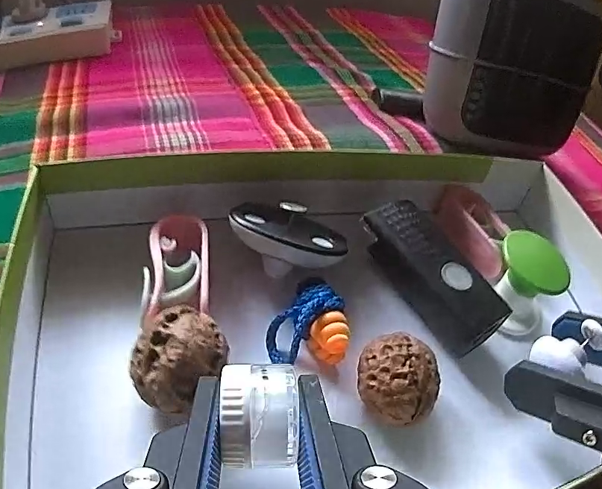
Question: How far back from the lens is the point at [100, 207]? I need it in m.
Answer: about 0.168 meters

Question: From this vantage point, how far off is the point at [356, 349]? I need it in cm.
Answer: about 16.0 centimeters

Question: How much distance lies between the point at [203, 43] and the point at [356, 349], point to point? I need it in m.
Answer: about 0.286 meters

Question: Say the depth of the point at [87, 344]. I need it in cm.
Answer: about 14.2 centimeters

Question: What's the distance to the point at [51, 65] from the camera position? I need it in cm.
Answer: about 28.6 centimeters

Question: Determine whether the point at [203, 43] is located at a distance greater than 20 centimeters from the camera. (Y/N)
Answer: Y

